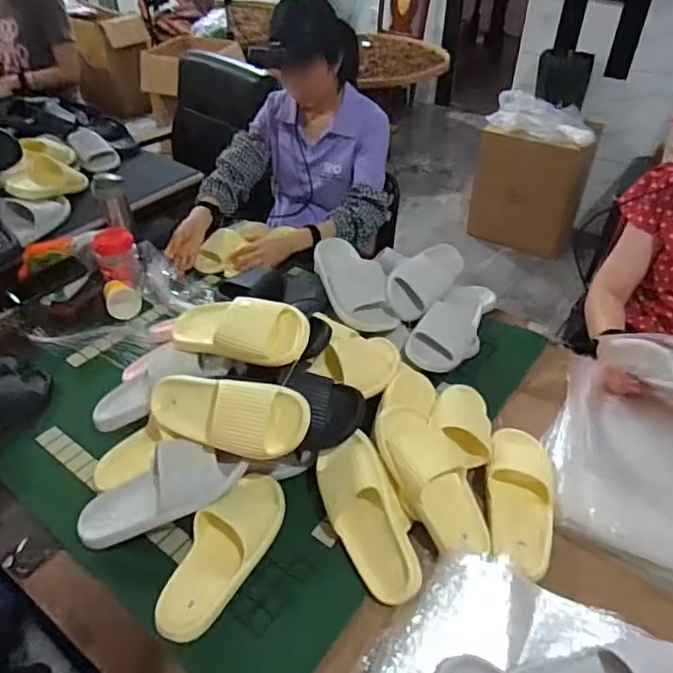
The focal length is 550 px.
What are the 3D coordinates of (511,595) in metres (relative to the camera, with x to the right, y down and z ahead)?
(0.223, 0.329, 0.687)

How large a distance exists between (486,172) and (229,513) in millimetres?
1978

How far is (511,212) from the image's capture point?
236.1 centimetres

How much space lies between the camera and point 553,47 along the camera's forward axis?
6.919 ft

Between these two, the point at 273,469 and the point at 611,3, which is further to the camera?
the point at 611,3

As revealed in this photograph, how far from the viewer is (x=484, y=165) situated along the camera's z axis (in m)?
2.307

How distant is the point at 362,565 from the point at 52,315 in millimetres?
835

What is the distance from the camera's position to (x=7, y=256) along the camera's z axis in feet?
3.822

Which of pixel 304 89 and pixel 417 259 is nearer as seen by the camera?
pixel 417 259

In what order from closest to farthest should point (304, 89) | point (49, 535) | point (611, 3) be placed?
point (49, 535), point (304, 89), point (611, 3)

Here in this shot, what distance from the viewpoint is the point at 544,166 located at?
2251 millimetres

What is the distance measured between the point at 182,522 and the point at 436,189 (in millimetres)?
2370

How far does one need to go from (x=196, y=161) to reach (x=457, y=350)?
4.797 feet

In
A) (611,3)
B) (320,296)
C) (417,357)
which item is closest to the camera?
(417,357)

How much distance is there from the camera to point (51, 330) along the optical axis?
1.189 metres

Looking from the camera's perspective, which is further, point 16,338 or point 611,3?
point 611,3

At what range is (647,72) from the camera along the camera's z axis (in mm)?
2002

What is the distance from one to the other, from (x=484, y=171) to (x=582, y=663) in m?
2.032

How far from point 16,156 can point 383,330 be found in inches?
38.16

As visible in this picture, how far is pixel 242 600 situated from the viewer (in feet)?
2.367

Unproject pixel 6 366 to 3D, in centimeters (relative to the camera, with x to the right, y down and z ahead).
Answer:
(-60.4, 5.6, 101.9)

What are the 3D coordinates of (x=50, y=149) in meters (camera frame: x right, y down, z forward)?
(-0.702, -0.459, 1.377)

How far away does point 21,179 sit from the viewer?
1.272 meters
